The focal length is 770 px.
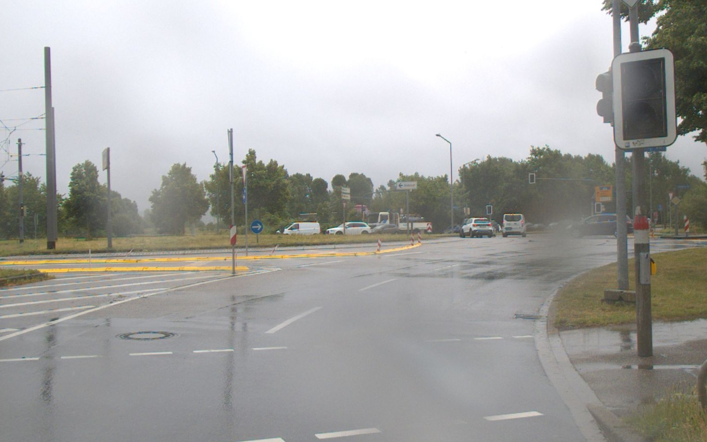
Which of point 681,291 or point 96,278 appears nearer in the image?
point 681,291

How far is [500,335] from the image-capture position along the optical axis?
400 inches

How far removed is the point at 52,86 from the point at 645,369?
32.3m

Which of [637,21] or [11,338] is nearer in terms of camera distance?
[637,21]

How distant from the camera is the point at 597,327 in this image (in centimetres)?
1076

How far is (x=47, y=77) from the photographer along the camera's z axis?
3451 cm

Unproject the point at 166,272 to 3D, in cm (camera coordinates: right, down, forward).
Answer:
(-509, 134, 2117)

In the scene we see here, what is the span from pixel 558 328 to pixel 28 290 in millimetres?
10896

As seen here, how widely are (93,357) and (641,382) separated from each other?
18.5ft

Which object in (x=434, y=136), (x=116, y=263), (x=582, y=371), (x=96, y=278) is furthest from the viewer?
(x=434, y=136)

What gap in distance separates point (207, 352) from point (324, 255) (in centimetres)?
1981

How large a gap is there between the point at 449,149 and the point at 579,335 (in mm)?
35703

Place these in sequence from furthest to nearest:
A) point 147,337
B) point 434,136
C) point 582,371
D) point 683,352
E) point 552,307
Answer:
point 434,136
point 552,307
point 147,337
point 683,352
point 582,371

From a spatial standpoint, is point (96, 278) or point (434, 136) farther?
point (434, 136)

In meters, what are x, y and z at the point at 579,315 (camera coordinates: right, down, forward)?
(3.39, 1.35, 11.51)

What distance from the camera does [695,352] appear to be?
8.47 meters

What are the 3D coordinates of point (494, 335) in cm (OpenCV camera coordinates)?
(188, 146, 1027)

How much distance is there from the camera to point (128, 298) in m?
14.9

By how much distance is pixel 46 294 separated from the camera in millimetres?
15330

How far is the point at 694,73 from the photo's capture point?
15953 mm

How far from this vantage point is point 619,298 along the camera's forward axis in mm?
12449

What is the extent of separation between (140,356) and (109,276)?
12.0 metres

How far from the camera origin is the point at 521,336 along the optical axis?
10169mm
